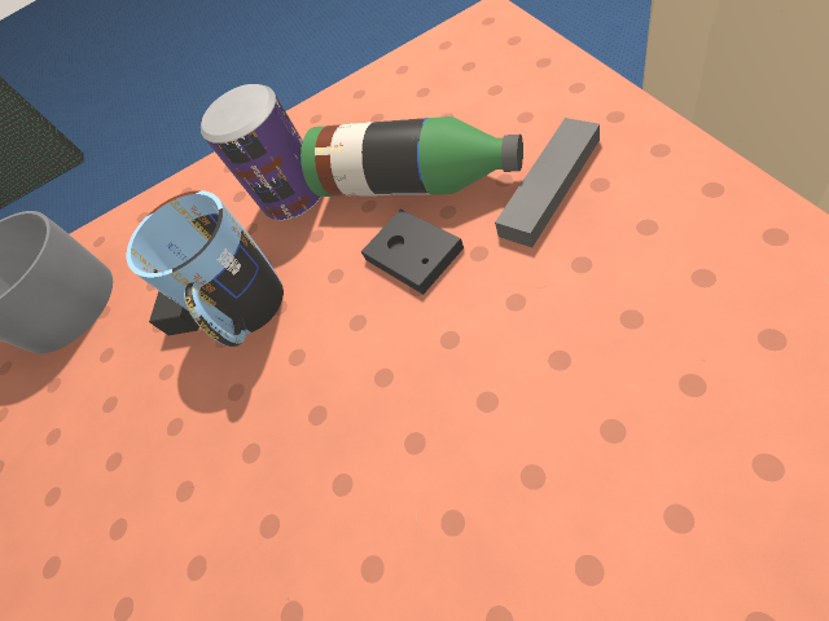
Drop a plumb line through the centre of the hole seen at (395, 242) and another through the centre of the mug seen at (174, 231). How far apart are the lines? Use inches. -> 5.9 inches
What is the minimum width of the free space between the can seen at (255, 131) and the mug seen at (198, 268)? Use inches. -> 2.1 inches
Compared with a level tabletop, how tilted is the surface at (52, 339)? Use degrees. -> 85°
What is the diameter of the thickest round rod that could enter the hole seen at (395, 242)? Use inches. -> 0.6 inches
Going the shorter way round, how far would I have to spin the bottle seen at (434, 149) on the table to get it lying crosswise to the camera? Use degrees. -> 14°
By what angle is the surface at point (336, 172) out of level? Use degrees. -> 65°
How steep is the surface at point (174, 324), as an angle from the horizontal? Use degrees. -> 88°
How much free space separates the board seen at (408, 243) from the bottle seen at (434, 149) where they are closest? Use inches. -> 0.6 inches
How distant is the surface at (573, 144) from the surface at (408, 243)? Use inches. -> 6.5 inches
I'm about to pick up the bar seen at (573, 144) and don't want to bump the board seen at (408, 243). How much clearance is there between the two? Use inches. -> 1.2 inches
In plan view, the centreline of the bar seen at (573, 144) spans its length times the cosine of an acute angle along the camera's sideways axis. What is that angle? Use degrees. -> 56°
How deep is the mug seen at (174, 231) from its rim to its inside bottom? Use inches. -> 4.0 inches
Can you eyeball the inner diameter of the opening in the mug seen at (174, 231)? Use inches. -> 3.0 inches
